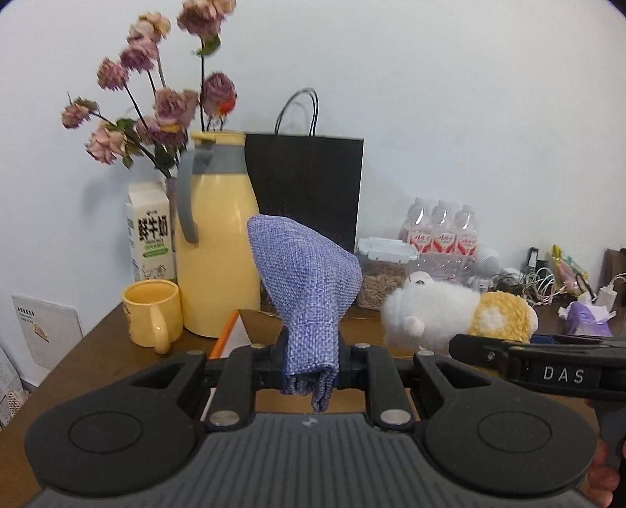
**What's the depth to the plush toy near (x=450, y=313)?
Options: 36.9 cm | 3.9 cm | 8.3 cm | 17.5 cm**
17.5 cm

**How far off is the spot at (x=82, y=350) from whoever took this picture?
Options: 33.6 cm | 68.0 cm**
33.6 cm

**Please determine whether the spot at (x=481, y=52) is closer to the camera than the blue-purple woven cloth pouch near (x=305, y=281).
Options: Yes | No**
No

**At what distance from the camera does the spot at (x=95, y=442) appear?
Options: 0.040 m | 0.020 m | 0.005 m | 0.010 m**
0.040 m

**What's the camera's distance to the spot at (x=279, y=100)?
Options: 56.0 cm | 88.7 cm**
56.0 cm

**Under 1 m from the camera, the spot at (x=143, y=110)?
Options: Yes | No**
Yes

